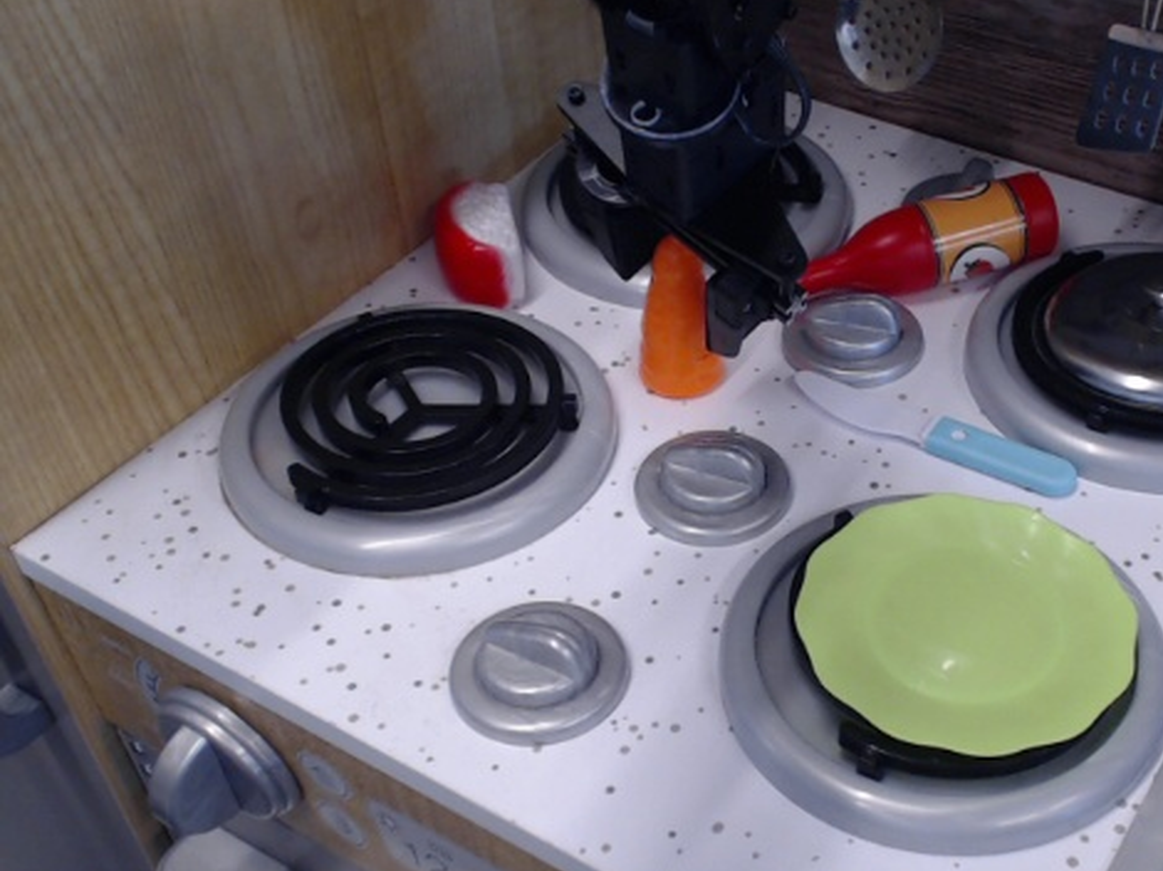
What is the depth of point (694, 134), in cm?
42.3
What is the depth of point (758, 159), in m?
0.474
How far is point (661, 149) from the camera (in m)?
0.440
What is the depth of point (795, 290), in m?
0.477
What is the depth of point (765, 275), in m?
0.475
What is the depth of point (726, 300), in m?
0.478
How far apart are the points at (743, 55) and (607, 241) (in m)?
0.122
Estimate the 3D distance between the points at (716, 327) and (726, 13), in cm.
13.3
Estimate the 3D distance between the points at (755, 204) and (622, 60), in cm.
7.0
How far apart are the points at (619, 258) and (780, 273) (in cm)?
9.5
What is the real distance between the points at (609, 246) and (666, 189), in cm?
6.8
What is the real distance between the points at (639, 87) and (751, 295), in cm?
8.0
